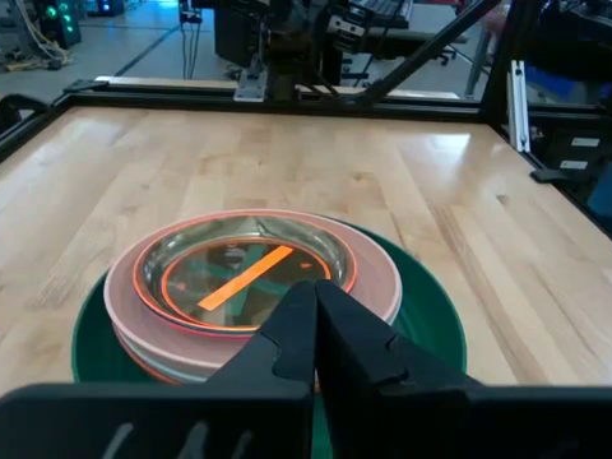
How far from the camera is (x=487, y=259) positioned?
1.386ft

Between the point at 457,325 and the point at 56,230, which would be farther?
the point at 56,230

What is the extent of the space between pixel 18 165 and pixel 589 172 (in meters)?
0.916

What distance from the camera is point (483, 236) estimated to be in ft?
1.489

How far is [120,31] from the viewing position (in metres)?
4.942

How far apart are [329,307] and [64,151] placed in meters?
0.582

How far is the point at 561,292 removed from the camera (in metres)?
0.389

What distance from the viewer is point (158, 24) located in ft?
16.291

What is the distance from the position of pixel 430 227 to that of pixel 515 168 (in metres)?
0.225

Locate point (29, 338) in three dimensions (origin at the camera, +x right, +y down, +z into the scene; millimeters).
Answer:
(-208, 82, 294)

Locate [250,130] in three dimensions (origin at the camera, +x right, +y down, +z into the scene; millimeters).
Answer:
(-89, -156, 648)

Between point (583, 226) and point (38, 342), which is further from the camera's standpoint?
point (583, 226)

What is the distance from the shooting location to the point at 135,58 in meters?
4.041

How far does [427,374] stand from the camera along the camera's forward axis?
2.42 inches

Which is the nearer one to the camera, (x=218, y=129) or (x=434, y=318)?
(x=434, y=318)

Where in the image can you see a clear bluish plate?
(184, 260)

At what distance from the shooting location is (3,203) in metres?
0.434

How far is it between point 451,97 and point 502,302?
543 millimetres
